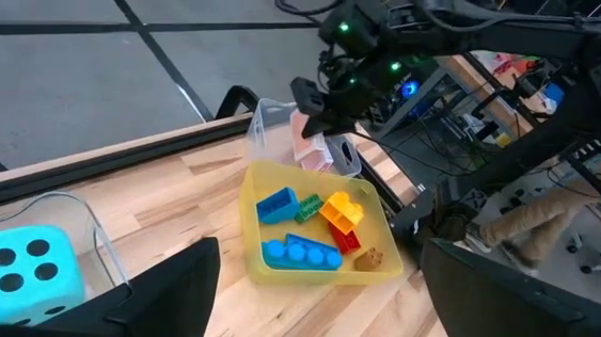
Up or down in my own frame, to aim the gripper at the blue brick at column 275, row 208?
down
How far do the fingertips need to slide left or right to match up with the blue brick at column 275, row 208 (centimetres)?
left by 3.9
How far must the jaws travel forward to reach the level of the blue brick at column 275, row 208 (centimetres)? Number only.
40.7
